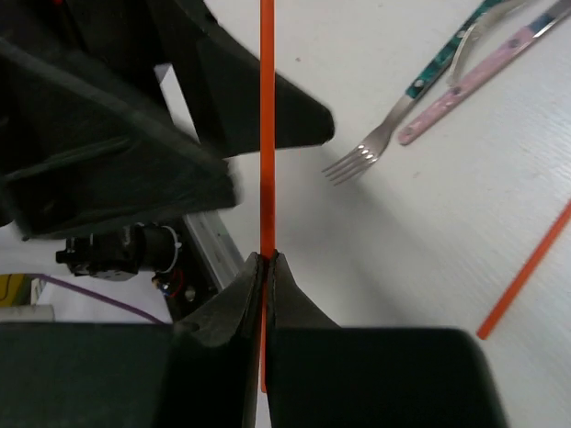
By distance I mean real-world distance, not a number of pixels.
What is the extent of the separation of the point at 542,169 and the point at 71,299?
842 mm

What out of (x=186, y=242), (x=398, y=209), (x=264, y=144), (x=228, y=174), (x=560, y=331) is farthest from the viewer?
(x=186, y=242)

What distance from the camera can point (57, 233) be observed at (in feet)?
0.399

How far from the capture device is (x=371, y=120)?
335mm

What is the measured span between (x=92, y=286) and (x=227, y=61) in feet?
2.190

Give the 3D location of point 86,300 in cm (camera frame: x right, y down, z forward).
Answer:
(-39.3, 17.2, 70.2)

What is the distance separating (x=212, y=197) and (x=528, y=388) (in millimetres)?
253

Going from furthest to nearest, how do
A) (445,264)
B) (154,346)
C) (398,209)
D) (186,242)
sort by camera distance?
(186,242)
(398,209)
(445,264)
(154,346)

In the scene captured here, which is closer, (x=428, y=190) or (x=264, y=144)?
(x=264, y=144)

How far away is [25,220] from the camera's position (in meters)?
0.120

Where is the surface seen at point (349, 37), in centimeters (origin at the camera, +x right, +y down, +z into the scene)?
(6.5, -17.8, 36.4)

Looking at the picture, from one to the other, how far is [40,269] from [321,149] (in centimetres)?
32.4

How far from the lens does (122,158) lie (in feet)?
0.359

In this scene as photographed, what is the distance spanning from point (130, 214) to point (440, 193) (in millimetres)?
244

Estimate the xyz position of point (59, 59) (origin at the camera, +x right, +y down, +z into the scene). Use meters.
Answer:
(-0.064, -0.044, 0.101)

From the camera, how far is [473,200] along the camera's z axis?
0.270 meters

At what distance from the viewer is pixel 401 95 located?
12.55 inches

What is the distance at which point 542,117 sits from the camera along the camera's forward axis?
24.7cm

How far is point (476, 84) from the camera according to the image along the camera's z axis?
0.273 metres

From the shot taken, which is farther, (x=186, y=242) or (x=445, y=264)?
(x=186, y=242)

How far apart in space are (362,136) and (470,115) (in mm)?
94

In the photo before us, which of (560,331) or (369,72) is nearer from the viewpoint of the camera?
(560,331)

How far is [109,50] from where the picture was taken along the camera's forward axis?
0.153 meters
